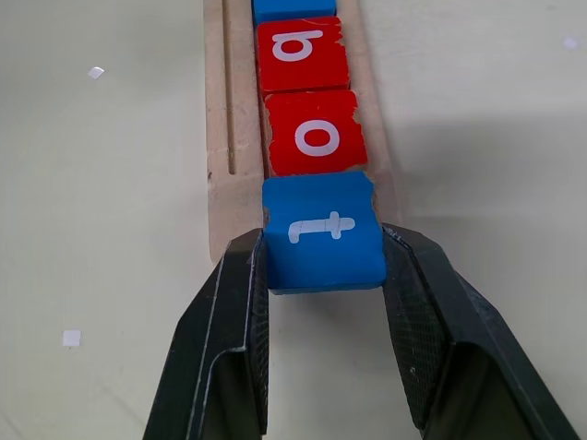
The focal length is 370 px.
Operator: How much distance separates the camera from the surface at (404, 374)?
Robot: 7.7 centimetres
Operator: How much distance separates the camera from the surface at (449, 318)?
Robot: 6.1 centimetres
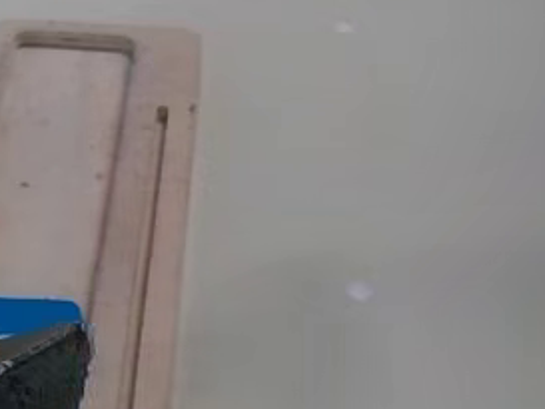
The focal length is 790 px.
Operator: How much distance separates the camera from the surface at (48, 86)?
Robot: 21.2 centimetres
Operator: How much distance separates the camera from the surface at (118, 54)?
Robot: 22.3 centimetres
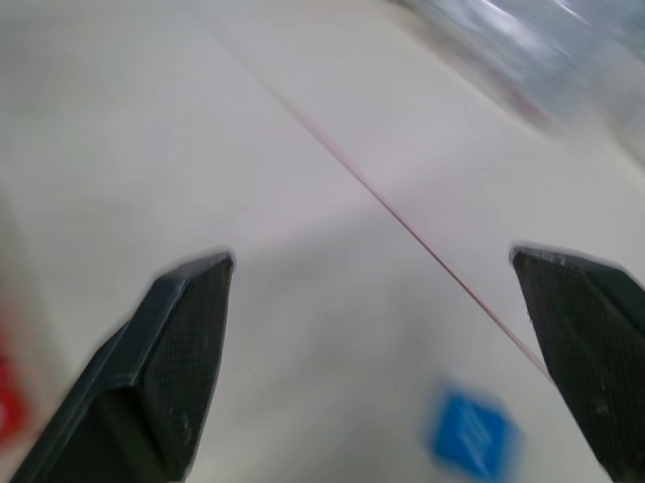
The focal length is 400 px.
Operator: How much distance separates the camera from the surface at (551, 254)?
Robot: 8.8 centimetres
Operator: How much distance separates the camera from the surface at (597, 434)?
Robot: 7.0 centimetres
